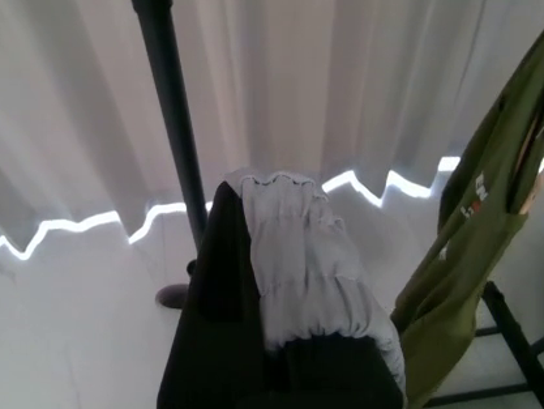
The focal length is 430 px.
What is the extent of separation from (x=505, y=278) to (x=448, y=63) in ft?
2.026

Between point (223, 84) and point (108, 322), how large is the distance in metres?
0.733

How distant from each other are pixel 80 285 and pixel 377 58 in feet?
3.428

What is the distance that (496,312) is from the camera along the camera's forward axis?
1.201m

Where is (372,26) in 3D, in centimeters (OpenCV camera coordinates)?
(22.4, -40.3, 99.5)

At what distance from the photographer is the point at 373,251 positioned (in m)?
1.312

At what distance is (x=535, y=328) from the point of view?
1191 mm

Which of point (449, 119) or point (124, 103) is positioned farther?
point (449, 119)

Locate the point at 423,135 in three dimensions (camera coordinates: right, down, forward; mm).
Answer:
(432, -200, 1293)

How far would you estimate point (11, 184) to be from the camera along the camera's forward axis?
114.6 cm

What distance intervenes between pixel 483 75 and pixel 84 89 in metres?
1.002

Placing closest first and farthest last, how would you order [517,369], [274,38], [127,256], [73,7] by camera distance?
[73,7] < [274,38] < [517,369] < [127,256]

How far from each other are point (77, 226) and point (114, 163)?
0.341 meters

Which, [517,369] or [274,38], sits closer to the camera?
[274,38]

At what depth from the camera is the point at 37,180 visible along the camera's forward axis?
115.8 cm

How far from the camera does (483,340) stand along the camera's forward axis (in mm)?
1167

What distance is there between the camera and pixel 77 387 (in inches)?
42.14

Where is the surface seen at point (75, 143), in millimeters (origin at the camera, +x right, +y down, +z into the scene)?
(-521, -163, 1069)

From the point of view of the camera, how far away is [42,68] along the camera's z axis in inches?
34.58

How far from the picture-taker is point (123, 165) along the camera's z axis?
1.170 metres

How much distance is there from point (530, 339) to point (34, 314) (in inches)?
53.23

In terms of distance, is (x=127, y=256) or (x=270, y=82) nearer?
(x=270, y=82)

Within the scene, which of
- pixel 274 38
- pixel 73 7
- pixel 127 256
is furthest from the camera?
pixel 127 256
